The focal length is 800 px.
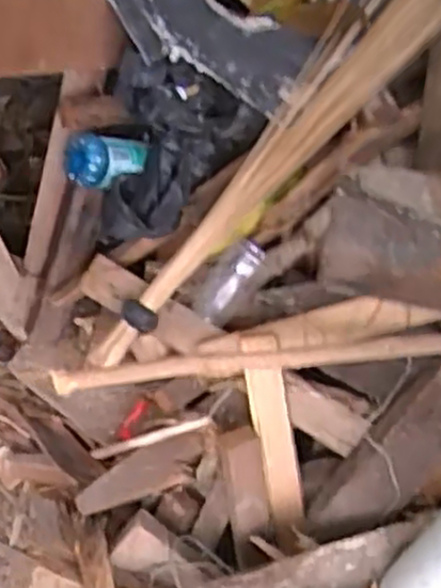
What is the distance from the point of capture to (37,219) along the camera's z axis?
3.167 ft

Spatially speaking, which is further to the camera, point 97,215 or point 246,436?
point 97,215

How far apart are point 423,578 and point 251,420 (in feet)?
0.91

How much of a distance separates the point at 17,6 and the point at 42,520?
0.66 meters

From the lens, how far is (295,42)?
89.7 cm

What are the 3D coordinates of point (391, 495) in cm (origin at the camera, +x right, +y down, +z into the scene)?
(17.9, 21.3, 86.0)

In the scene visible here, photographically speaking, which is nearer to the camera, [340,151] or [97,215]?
[340,151]

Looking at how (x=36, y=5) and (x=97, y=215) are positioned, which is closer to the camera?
(x=36, y=5)

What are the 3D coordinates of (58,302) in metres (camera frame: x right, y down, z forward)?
(-0.200, 0.011, 0.966)

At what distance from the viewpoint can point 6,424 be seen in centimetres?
108.6

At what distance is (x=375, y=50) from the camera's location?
2.869 feet

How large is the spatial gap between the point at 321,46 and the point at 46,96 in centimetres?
63.4

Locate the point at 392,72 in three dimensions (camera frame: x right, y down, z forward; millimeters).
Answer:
(182, -238, 874)

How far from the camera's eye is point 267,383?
926 millimetres

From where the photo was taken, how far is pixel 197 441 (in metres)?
0.94

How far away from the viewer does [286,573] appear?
834 millimetres

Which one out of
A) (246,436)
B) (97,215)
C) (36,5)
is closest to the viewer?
(36,5)

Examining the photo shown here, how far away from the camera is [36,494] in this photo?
1058mm

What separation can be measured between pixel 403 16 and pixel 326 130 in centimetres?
14.9

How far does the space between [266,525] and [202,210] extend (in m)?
0.37

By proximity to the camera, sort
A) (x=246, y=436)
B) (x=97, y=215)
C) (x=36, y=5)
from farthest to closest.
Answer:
(x=97, y=215)
(x=246, y=436)
(x=36, y=5)

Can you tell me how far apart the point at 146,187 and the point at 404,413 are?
0.39 meters

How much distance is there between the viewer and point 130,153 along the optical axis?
3.098ft
